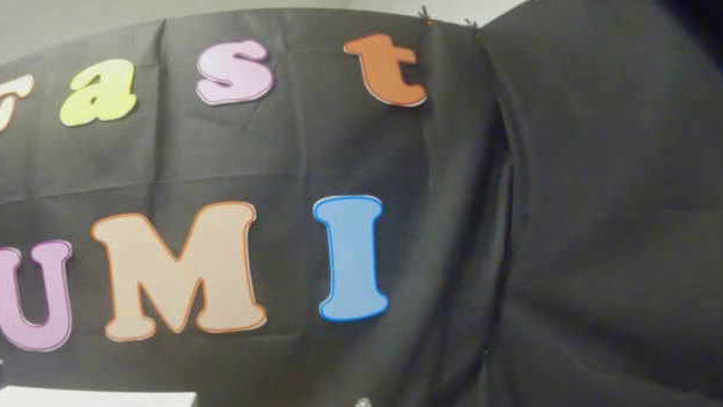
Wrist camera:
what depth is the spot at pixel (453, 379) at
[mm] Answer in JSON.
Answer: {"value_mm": 834}
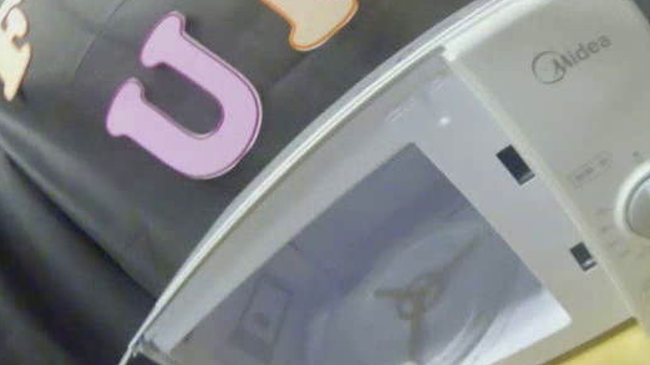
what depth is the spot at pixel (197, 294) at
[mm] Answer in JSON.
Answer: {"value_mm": 257}
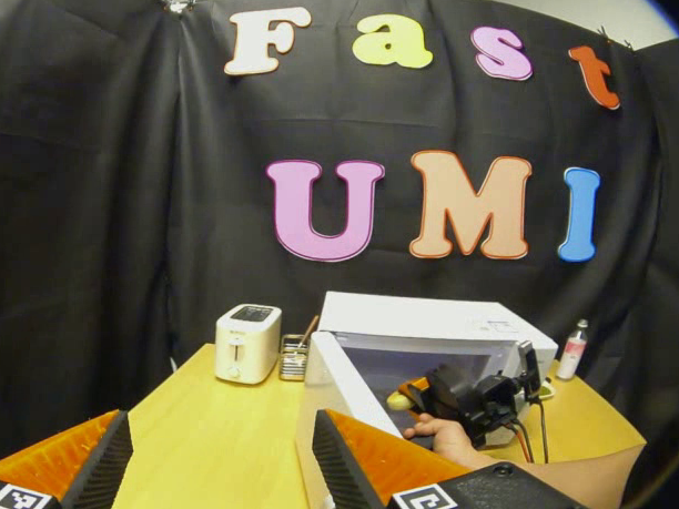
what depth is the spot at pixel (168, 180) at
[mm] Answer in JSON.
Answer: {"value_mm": 969}
